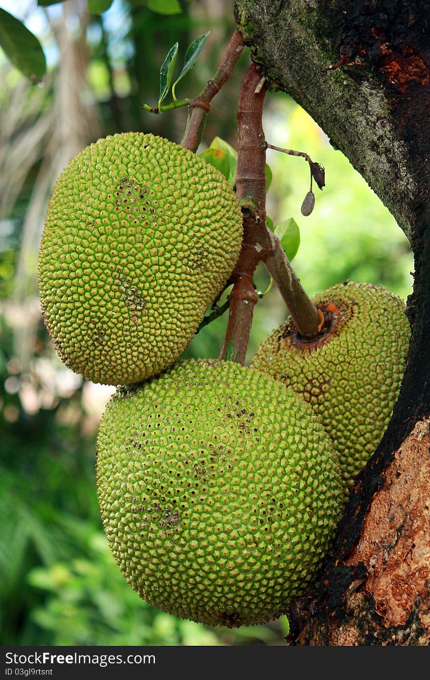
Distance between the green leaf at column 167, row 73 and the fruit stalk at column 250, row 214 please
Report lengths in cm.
About 19.3 cm, straight-line.
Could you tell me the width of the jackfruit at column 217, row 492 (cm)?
28.3 cm or so.
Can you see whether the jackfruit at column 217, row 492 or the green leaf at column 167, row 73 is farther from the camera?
That would be the green leaf.
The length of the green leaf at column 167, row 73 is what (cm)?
My estimate is 8.1 cm.
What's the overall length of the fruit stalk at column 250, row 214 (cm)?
I'd put the fruit stalk at column 250, row 214 at 35.6 cm.
